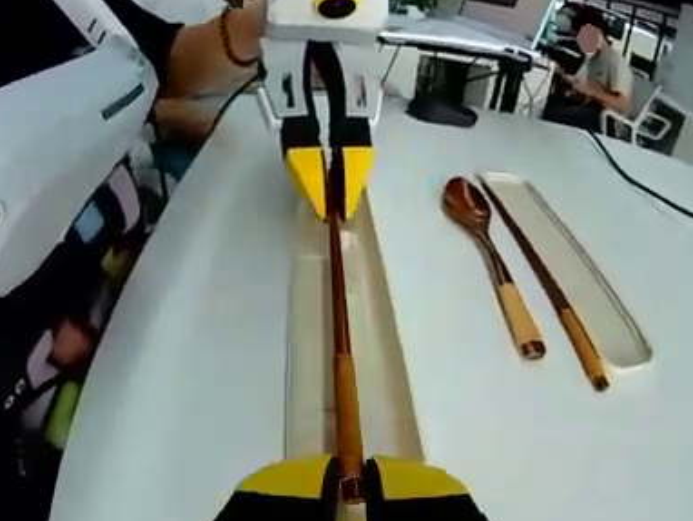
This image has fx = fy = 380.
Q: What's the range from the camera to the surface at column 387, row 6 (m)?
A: roughly 0.201 metres
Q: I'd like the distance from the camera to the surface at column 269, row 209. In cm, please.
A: roughly 30.2 centimetres
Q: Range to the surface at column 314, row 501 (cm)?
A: roughly 7.6 centimetres
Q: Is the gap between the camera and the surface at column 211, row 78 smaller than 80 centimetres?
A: yep
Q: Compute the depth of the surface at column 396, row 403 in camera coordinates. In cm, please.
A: roughly 17.7 centimetres
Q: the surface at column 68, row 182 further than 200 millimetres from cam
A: nope
